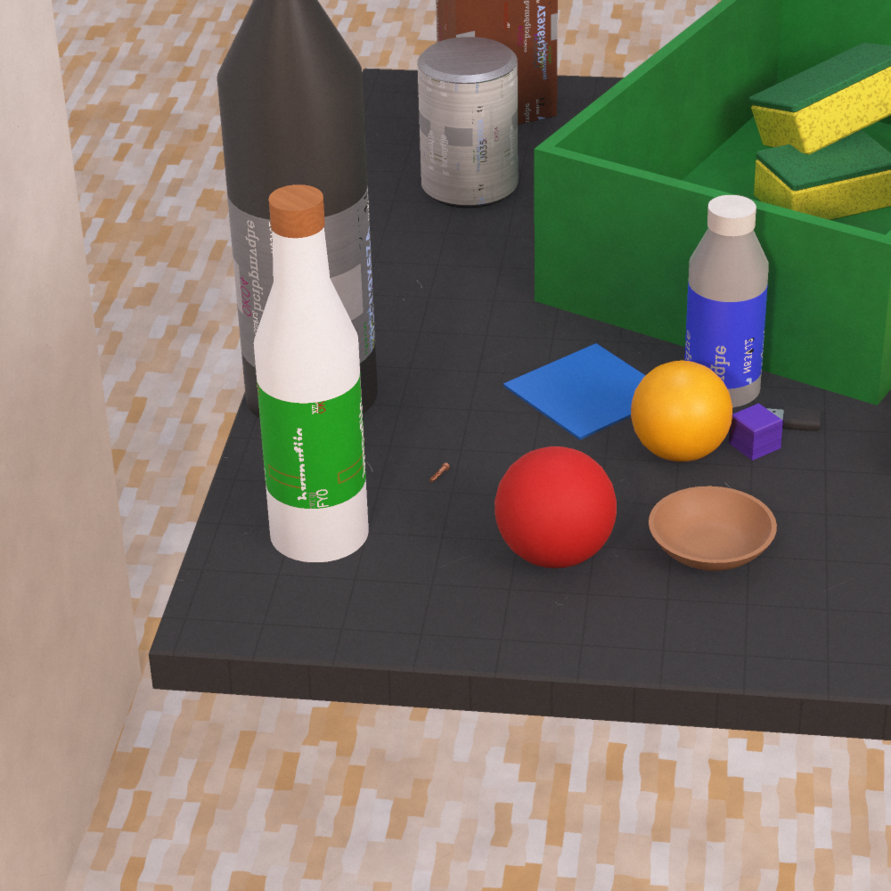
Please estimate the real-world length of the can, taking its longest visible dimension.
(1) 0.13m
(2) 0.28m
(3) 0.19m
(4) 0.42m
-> 1
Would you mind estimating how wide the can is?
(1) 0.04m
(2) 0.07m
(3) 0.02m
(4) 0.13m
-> 2
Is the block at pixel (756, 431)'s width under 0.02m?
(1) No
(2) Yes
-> 1
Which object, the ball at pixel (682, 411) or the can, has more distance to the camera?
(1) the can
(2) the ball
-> 1
